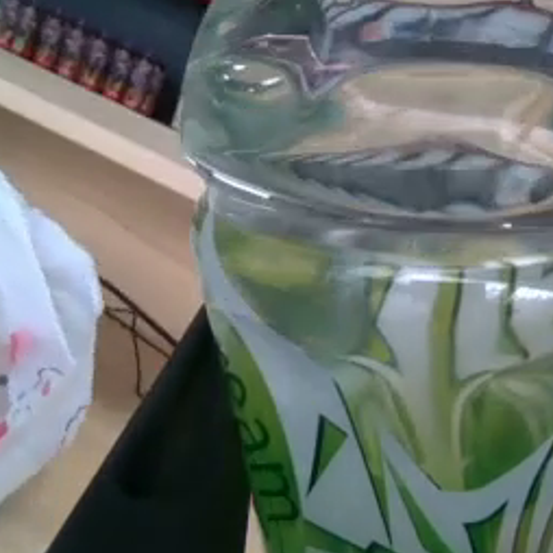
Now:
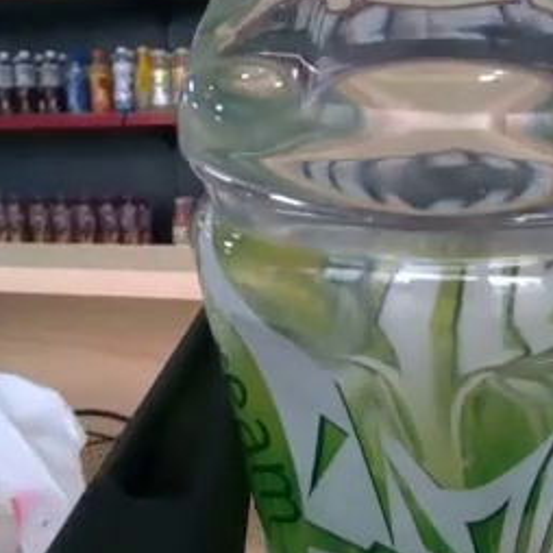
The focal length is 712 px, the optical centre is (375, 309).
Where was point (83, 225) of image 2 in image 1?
[93, 60]
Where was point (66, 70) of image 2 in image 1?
out of view
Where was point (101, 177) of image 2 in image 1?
[129, 22]
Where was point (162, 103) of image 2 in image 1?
out of view
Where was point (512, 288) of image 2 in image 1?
moved
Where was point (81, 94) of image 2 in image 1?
out of view
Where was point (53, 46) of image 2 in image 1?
out of view
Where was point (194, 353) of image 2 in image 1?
on the gripper
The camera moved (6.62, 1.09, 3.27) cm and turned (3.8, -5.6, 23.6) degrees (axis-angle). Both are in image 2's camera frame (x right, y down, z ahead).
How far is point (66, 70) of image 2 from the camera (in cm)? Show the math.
Match in image 1: out of view, so can't triangulate
Estimated depth ≈ 182.0 cm
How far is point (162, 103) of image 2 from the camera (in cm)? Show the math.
Match in image 1: out of view, so can't triangulate
Estimated depth ≈ 185.7 cm
